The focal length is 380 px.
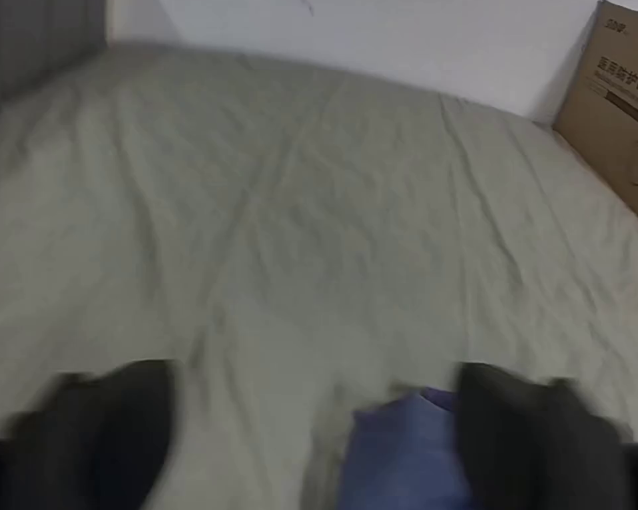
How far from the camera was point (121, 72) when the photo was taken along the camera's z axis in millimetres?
693

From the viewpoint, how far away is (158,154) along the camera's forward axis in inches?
19.13

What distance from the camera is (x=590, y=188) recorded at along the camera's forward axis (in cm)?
77.0

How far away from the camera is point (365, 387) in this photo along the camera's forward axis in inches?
12.16

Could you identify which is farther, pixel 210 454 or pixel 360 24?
pixel 360 24

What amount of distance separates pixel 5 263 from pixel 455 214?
1.875 feet

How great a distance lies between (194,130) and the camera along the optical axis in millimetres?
556

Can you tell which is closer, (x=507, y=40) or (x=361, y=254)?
(x=361, y=254)

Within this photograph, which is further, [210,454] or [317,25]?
[317,25]

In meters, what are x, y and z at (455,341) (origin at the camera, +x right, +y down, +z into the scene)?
(0.136, 0.090, 0.362)

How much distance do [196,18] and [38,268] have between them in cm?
91.9

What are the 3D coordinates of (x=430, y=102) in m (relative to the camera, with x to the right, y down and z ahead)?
(0.304, -0.403, 0.933)

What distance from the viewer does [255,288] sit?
1.181 ft

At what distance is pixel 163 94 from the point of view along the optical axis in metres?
0.635

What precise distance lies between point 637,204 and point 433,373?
34.24 inches

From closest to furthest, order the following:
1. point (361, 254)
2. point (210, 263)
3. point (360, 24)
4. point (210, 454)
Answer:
1. point (210, 454)
2. point (210, 263)
3. point (361, 254)
4. point (360, 24)

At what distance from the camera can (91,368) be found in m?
0.257

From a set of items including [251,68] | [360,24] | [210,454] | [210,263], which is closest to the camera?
[210,454]

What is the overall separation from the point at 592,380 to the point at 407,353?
23.6 cm

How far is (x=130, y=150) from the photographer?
47.7 centimetres

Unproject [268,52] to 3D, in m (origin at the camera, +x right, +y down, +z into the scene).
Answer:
(-0.147, -0.584, 0.986)

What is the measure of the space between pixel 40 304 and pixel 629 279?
81.8 centimetres

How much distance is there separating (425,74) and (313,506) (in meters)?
1.132
